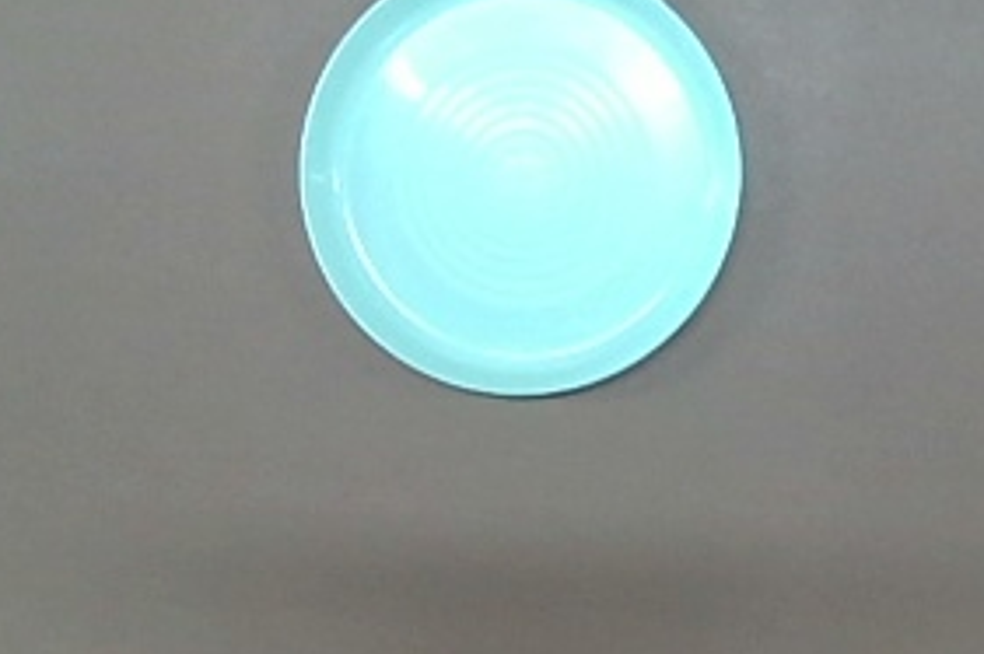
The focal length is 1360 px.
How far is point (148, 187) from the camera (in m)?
0.59
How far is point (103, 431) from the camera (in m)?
0.60
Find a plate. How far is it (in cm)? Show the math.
Location: (523, 127)
Endpoints: (302, 171), (740, 171)
Apparent span = 740 − 302 = 438 px
Real span ≈ 18.6 cm
Distance from the camera = focal length × real span ÷ apparent span = 1360 × 18.6 ÷ 438 = 57.8 cm
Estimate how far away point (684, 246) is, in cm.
57.5
